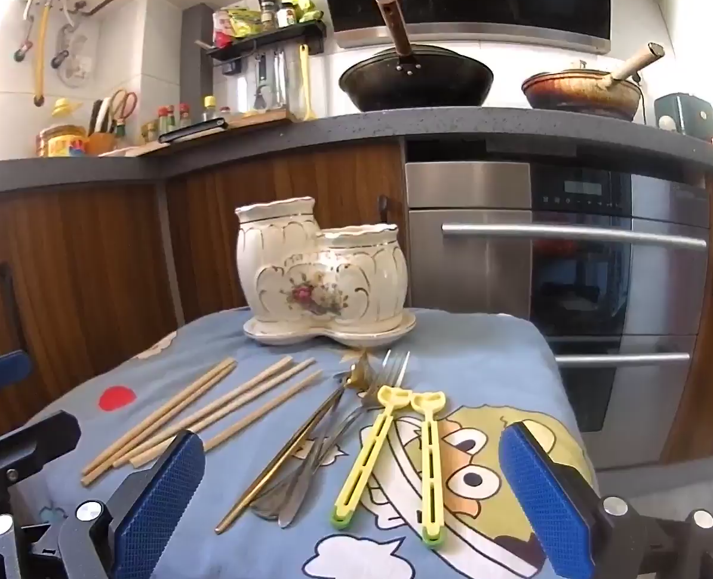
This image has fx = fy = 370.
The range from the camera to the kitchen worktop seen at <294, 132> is 54.9 cm.
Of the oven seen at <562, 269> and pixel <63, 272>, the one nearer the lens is pixel <63, 272>.
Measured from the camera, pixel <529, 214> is 53.0 cm away.
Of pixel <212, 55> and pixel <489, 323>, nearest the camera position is pixel <489, 323>.
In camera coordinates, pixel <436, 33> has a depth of 91.2 cm.
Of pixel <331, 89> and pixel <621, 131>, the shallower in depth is pixel <621, 131>.
